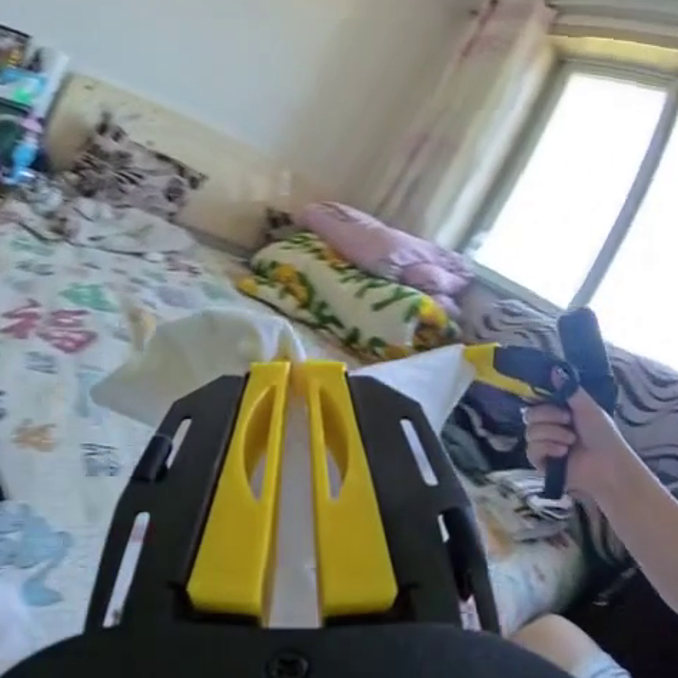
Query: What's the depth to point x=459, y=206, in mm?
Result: 2090
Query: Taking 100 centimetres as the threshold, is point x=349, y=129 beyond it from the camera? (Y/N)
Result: Y
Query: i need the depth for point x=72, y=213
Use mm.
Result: 1237
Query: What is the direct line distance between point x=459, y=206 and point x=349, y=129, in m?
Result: 0.90
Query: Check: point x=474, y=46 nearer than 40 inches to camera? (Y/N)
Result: N
